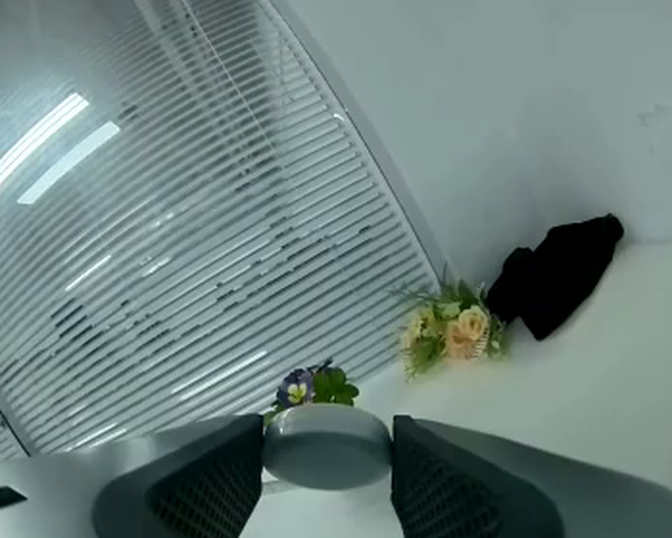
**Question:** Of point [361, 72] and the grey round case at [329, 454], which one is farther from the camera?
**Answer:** point [361, 72]

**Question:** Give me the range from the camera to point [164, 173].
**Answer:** 0.507 m

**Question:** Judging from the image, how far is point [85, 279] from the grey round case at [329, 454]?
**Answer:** 0.646 m

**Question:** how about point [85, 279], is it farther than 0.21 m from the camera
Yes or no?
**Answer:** yes

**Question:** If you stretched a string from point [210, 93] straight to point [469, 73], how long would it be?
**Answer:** 0.539 m

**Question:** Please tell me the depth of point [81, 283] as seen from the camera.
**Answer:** 0.481 m

